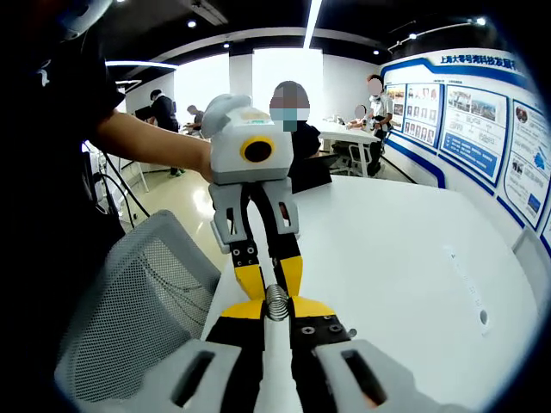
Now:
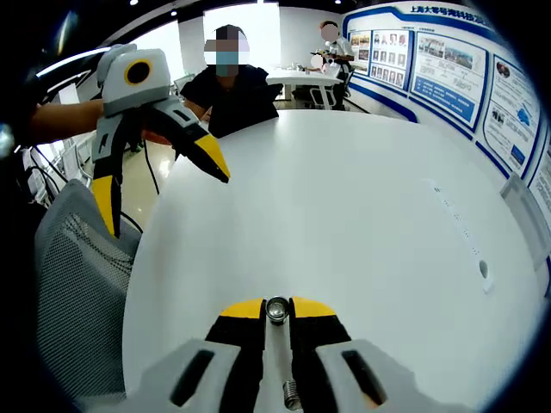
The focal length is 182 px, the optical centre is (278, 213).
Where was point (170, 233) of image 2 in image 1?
hidden
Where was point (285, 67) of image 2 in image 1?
[326, 118]
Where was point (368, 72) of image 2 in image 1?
[402, 128]
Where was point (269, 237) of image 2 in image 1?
[333, 290]
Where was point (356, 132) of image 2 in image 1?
[395, 205]
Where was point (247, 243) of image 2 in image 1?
[318, 292]
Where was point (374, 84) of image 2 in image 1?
[408, 141]
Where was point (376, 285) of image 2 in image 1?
[401, 325]
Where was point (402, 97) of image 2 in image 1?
[432, 155]
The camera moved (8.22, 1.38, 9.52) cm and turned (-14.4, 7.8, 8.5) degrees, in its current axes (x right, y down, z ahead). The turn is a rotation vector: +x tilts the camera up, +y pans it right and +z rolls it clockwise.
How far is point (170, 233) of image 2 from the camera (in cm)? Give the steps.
Match in image 1: hidden, so can't triangulate
Depth by eye ~ 23.9 cm
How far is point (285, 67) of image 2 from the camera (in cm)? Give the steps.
Match in image 1: (326, 118)
Lens distortion: too large to triangulate
Depth by eye ~ 309.3 cm
